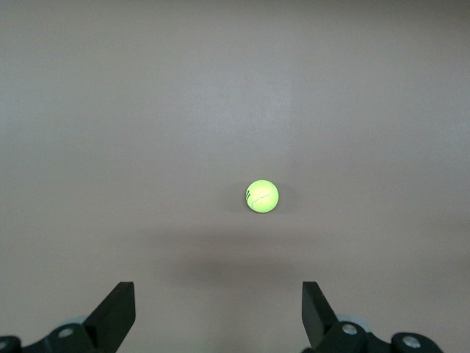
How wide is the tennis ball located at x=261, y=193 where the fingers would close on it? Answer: 6.6 cm
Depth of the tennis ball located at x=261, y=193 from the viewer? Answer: 57.1 cm
